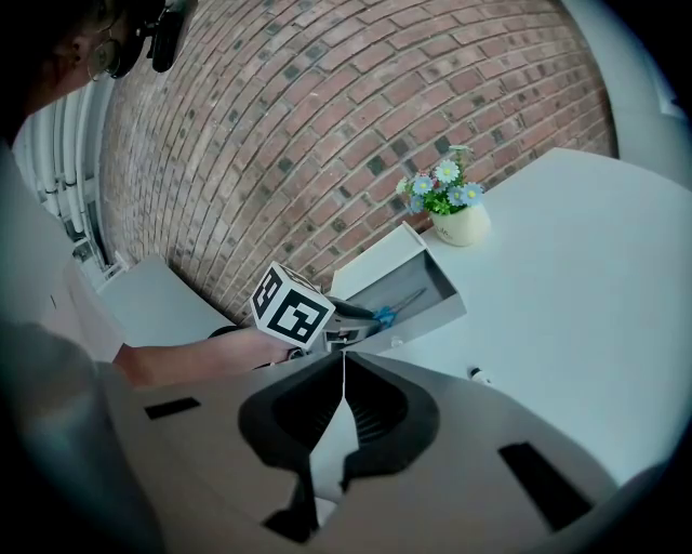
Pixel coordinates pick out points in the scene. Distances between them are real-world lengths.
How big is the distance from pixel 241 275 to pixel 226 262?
0.088 m

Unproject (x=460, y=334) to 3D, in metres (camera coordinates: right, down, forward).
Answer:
(0.163, 0.090, 0.200)

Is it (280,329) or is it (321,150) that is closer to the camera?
(280,329)

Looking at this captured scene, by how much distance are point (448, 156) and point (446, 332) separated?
17.25 inches

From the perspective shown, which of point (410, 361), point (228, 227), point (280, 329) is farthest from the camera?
point (228, 227)

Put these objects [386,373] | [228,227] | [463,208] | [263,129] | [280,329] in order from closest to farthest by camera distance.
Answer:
[386,373], [280,329], [463,208], [263,129], [228,227]

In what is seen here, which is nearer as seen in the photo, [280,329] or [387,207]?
[280,329]

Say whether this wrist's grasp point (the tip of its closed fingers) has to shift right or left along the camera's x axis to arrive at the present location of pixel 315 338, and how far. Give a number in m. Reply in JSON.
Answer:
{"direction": "left", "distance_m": 0.031}

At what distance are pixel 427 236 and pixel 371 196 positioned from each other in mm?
194

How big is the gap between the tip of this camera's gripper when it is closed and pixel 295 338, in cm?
8.7

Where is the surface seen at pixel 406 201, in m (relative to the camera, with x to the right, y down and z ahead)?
(0.166, -0.202, 0.429)

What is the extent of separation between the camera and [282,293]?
0.159 m

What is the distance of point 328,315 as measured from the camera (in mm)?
183

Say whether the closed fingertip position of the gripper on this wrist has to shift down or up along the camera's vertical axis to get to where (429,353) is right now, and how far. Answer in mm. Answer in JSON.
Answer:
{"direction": "down", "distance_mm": 68}

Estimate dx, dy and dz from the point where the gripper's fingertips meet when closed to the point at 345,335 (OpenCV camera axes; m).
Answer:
(0.004, 0.042, 0.128)

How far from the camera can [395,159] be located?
0.368m

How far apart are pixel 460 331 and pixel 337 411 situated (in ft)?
0.814

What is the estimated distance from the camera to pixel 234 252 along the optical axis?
583mm

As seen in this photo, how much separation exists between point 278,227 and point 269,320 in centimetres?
43.2

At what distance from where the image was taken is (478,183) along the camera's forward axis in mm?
364

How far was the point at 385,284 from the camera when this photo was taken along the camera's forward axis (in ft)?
1.162

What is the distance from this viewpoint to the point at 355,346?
26.5cm

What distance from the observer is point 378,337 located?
245mm

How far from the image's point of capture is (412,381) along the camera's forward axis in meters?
0.061

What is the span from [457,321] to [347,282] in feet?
0.823

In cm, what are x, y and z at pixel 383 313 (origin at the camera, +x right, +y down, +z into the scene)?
(6.8, 7.7, 30.1)

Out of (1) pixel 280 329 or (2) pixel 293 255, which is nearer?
(1) pixel 280 329
